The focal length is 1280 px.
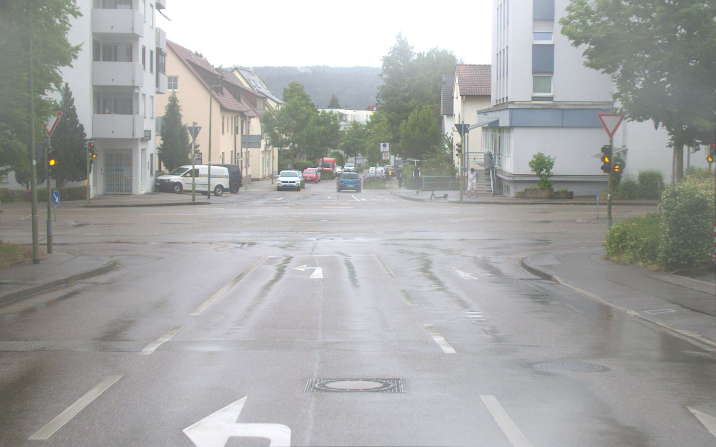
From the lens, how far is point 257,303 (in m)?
17.8

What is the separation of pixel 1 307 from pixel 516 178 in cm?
5715

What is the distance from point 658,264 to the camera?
25301mm

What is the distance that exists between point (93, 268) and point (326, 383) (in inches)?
609

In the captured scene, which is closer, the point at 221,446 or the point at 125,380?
the point at 221,446

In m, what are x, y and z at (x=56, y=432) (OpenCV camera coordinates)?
(-1.90, 1.35, 8.14)

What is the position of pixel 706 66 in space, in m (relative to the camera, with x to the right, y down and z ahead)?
(8.22, -3.55, 29.92)

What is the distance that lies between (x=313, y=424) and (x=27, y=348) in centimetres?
533

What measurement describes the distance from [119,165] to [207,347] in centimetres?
5958

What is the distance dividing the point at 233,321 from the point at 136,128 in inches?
2074

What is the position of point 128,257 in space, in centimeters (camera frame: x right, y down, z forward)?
(-567, 95, 3186)

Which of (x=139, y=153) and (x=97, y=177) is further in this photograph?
(x=139, y=153)

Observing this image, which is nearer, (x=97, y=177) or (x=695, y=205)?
(x=695, y=205)

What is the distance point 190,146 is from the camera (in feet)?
262

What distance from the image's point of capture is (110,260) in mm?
28039

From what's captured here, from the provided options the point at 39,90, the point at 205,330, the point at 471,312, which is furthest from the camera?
the point at 39,90

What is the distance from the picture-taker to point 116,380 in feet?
33.7

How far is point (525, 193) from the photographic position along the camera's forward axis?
65584 mm

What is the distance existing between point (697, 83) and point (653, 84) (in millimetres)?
1610

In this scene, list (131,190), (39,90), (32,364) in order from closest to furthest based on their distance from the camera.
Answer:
1. (32,364)
2. (39,90)
3. (131,190)

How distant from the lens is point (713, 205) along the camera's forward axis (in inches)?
935

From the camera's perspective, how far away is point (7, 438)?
8029 mm

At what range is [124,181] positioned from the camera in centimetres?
7113
